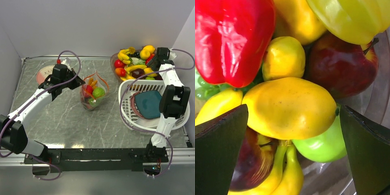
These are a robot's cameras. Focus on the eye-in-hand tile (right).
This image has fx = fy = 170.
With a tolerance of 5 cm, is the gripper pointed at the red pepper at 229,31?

no

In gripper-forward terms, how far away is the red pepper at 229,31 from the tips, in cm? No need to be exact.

4 cm

